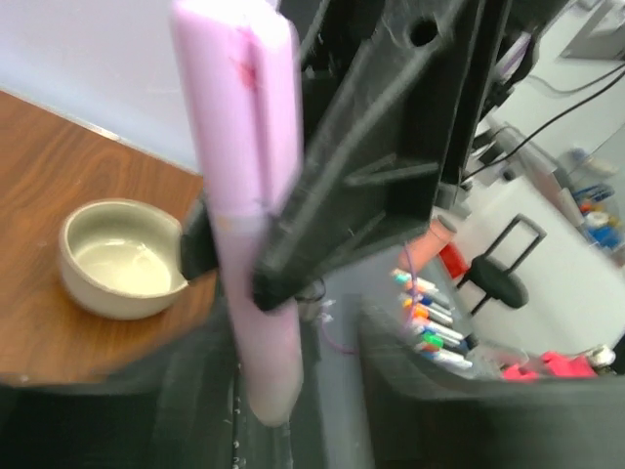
[request] Could you check if the surface at column 115, row 206 is closer to the camera than 0.31 m? Write 1 for yes and 0 for no.
[reply] 0
[request] Depth to the surface at column 246, row 54, please. (Unit: m)
[reply] 0.067 m
[request] depth of the surface at column 277, row 448
(Unit: m)
[reply] 0.406 m
[request] Tell me the distance from the viewpoint to the surface at column 408, row 147. (Unit: m)
[reply] 0.125 m
[request] Camera-to-surface at column 231, row 67 range (m)?
[reply] 0.068 m
[request] depth of the surface at column 605, row 214
(Unit: m)
[reply] 2.365 m
[request] what is distance between the surface at column 231, row 67 and the surface at column 408, row 147
(Unit: m)
[reply] 0.073 m
[request] What depth does the camera see the surface at column 489, row 323 at (m)?
[reply] 2.414 m
